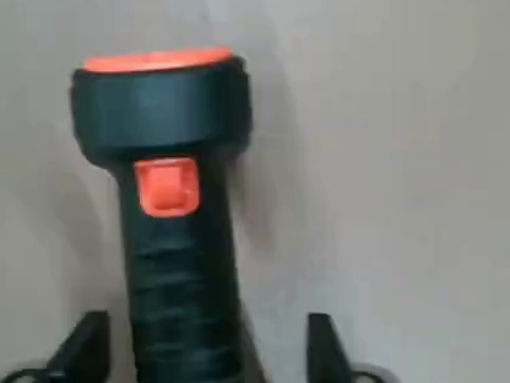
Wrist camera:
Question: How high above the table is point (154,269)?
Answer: Around 6.4cm

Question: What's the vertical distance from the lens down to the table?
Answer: Around 18.3cm

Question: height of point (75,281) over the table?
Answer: Around 0.0cm

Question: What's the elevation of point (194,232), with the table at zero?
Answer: Around 6.2cm

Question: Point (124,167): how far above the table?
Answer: Around 5.8cm

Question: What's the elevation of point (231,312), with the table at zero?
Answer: Around 5.9cm

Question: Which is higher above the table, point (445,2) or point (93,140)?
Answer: Point (93,140)

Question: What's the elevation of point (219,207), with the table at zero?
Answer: Around 5.6cm

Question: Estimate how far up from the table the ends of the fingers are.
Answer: Around 3.5cm

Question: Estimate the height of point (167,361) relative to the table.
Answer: Around 6.8cm

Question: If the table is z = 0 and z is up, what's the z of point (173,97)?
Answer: Around 6.2cm

